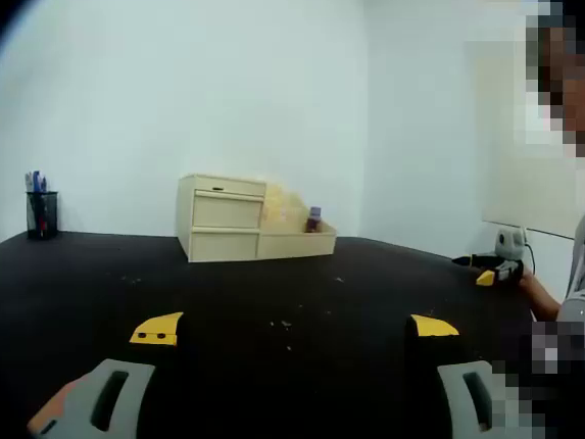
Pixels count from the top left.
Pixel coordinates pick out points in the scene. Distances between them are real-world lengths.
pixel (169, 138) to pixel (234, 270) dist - 0.369 meters.
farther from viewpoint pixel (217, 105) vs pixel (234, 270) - Pixel (217, 105).
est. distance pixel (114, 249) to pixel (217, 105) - 0.435 meters.
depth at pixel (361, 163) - 0.878 meters.
